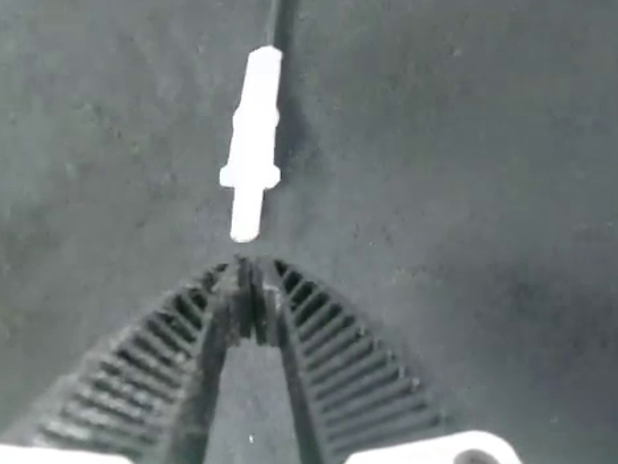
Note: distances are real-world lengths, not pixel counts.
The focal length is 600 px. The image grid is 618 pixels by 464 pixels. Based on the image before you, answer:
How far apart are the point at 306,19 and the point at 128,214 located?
0.079 metres

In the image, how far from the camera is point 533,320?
184 mm

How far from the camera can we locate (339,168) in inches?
7.02

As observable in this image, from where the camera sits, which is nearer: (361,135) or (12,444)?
(12,444)

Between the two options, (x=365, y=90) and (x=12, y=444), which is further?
(x=365, y=90)

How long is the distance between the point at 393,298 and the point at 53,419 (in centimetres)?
11.7

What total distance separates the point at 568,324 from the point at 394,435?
0.116 meters

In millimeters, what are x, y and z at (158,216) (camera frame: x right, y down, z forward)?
(-46, -5, 180)

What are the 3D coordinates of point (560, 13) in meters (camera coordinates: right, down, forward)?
(0.071, -0.062, 0.170)

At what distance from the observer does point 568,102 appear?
17.4 cm

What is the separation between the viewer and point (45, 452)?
77 mm

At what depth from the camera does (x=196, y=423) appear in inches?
3.87

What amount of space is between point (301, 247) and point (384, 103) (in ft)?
0.162

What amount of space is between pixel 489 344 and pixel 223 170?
0.312 ft

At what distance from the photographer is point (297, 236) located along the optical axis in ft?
0.595

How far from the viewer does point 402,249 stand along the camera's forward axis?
18.2 cm

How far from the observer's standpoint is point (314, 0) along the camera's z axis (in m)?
0.171

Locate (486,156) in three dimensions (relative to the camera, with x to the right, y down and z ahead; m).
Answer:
(0.052, -0.022, 0.177)

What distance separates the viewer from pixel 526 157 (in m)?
0.177

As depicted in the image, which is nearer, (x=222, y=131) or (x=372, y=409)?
(x=372, y=409)

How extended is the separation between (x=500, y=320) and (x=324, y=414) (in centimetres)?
10.8
